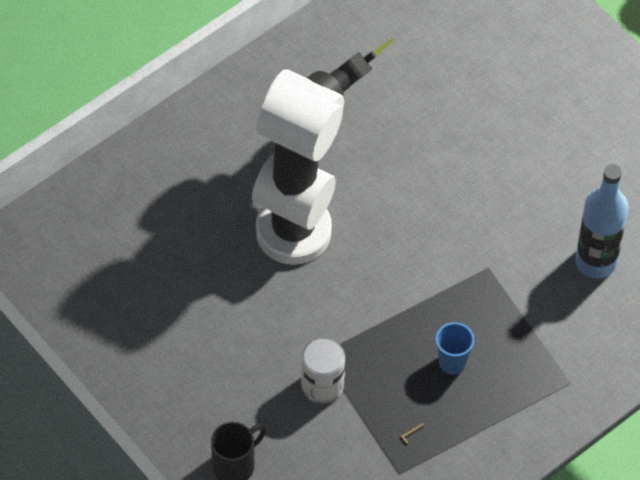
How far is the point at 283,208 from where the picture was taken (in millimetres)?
5031

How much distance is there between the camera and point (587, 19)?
5.44 m

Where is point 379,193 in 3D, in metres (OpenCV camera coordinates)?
(0.108, -0.084, 5.238)

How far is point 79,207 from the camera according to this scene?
5216mm

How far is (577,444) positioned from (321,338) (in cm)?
48.0

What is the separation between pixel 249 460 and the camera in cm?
488.7

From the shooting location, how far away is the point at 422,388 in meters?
5.03

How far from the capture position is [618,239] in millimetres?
5055

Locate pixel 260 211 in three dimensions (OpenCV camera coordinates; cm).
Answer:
(-10.7, -5.1, 517.7)

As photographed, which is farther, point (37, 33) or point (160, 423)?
point (37, 33)

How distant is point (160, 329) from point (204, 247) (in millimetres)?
184

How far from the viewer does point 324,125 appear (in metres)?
4.84

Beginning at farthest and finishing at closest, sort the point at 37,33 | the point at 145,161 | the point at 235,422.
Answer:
the point at 37,33, the point at 145,161, the point at 235,422

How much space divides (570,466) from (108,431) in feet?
5.91

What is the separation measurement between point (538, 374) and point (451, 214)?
35.8 cm

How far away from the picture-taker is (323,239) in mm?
5147

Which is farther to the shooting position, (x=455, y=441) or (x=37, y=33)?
(x=37, y=33)

